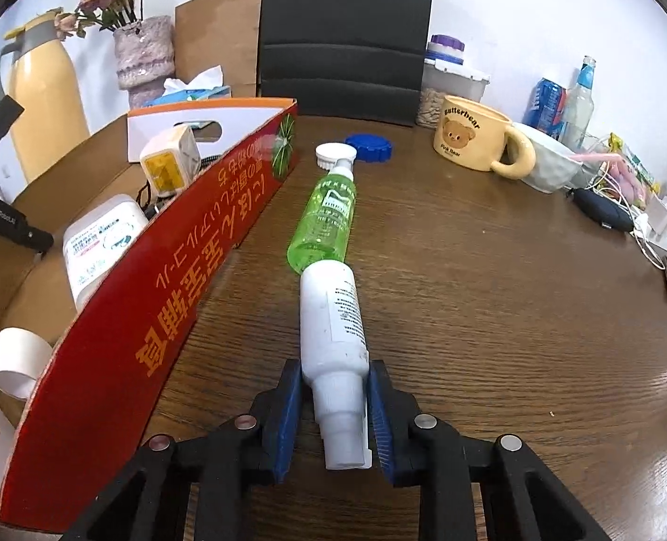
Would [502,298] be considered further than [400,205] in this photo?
No

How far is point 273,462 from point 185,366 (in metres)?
0.090

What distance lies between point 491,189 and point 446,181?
0.192 feet

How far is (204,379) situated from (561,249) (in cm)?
31.3

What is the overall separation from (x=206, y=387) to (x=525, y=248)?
0.256 m

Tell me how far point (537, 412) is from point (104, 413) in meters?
0.204

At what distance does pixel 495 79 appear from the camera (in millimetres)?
403

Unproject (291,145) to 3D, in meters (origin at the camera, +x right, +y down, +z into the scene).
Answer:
(-0.038, -0.115, 0.245)

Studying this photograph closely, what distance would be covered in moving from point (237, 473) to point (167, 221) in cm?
9.6

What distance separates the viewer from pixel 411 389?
127 millimetres

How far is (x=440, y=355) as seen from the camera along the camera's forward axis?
0.140 meters

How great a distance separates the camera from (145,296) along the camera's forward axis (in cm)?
9.6

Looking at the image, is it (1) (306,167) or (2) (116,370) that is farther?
(1) (306,167)

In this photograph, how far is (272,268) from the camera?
17.6 centimetres

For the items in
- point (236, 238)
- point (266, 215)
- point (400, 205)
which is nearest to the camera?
point (236, 238)

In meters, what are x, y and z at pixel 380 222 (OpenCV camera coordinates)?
(0.036, -0.037, 0.217)

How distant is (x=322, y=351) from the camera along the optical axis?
106mm

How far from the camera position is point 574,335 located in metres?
0.151

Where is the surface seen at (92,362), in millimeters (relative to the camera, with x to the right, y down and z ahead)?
(-80, 28, 67)

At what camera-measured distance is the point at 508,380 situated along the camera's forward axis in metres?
0.129

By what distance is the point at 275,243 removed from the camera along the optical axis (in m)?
0.193

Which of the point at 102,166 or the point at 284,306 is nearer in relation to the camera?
the point at 284,306

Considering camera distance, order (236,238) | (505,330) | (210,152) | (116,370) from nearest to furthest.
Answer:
(116,370)
(505,330)
(236,238)
(210,152)
